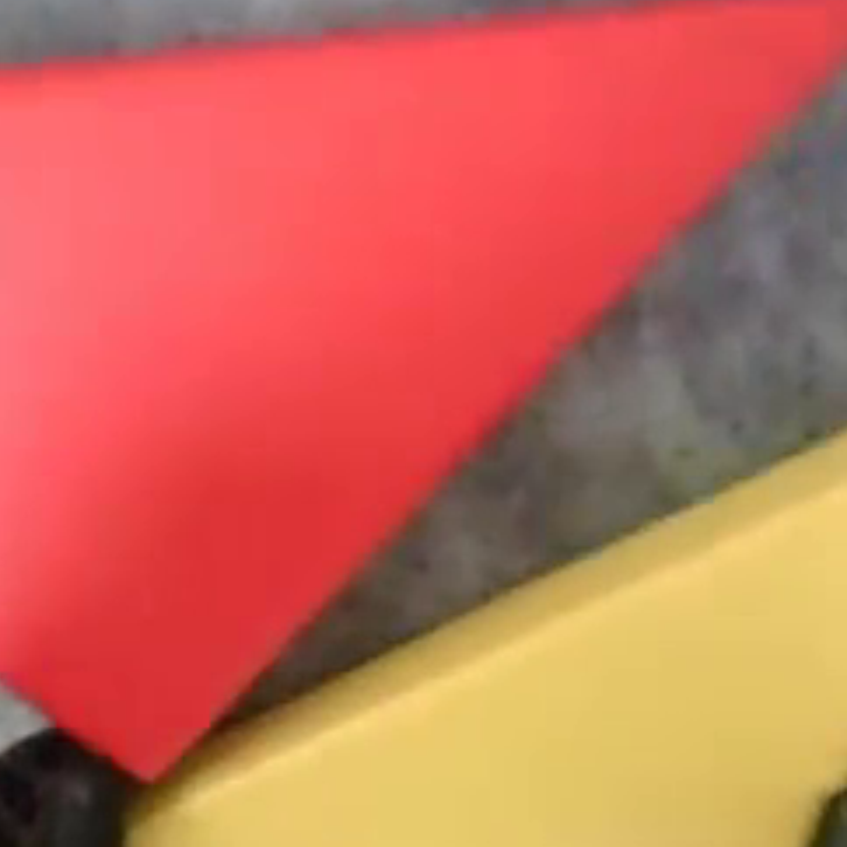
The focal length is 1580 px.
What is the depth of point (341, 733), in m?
0.11
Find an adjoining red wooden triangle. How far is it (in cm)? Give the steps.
Location: (92, 355)
Edge pixels: (66, 64), (136, 771)
Apparent size = sqrt((136 - 66)**2 + (771 - 64)**2) = 710 px
Actual size ~ 4.8 cm
Distance from the camera = focal length * actual size / apparent size = 1580 * 4.8 / 710 = 10.7 cm
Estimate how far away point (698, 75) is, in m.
0.10
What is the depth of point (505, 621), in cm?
11.1
